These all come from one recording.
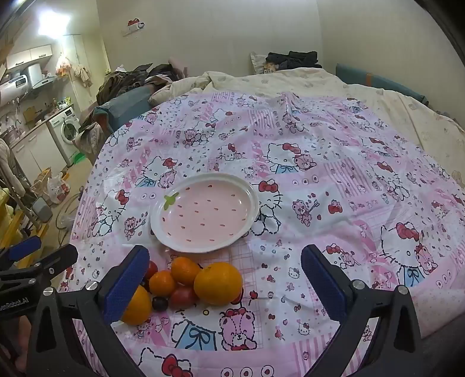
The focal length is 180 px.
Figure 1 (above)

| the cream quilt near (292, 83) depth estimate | 103.2 cm |
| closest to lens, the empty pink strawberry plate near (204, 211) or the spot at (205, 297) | The spot at (205, 297) |
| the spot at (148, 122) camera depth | 58.5 cm |
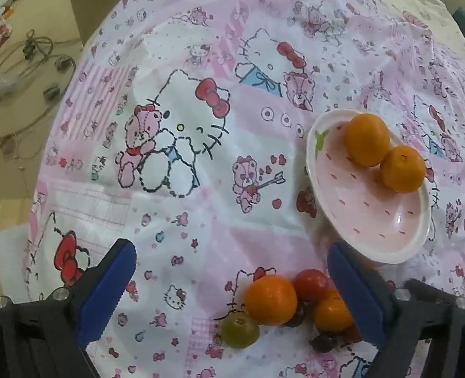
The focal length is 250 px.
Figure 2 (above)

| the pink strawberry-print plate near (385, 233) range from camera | 24.4 cm |
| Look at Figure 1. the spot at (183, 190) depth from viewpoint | 38.3 cm |
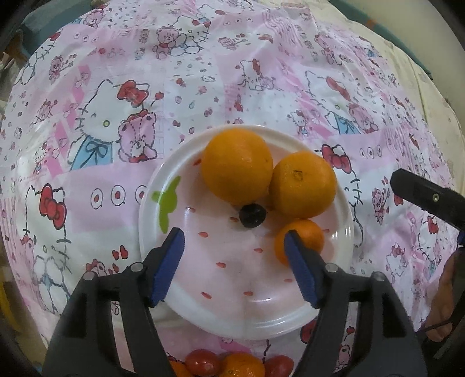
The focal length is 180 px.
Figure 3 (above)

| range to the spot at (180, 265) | 13.0 cm |
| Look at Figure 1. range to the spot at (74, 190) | 139.2 cm |
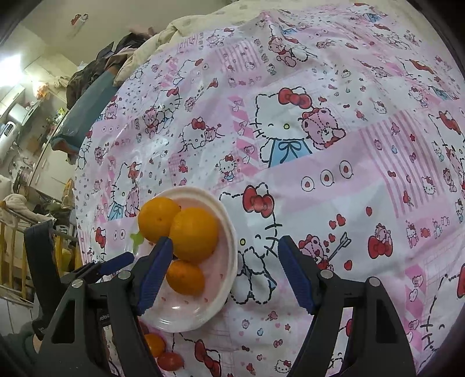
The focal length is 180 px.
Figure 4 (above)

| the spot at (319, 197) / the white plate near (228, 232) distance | 9.9 cm |
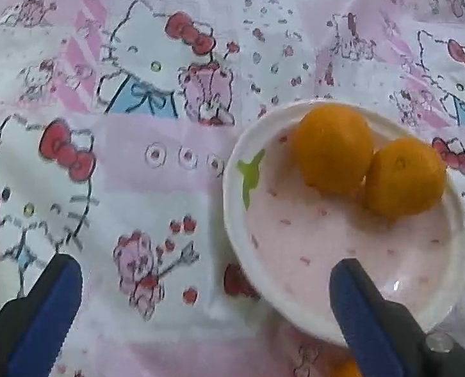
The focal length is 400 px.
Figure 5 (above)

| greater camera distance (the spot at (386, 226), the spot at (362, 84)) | The spot at (362, 84) |
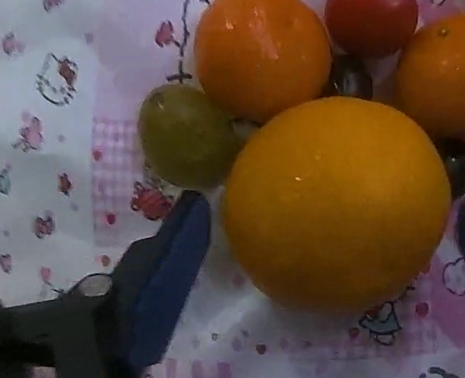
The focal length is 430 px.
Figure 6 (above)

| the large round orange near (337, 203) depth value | 9.3 cm |
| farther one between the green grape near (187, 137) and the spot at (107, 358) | The green grape near (187, 137) |
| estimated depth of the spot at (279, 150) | 10.2 cm |
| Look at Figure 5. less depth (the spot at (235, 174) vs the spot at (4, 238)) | The spot at (4, 238) |
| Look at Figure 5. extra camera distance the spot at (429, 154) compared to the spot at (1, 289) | 7.4 cm |
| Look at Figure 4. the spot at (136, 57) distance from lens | 56.2 cm |
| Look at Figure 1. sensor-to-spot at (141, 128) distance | 56.3 cm |
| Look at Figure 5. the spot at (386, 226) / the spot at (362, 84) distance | 14.2 cm |
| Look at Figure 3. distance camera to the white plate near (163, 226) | 13.4 cm |
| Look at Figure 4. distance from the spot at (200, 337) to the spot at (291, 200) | 19.5 cm |
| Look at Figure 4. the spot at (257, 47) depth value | 26.6 cm |
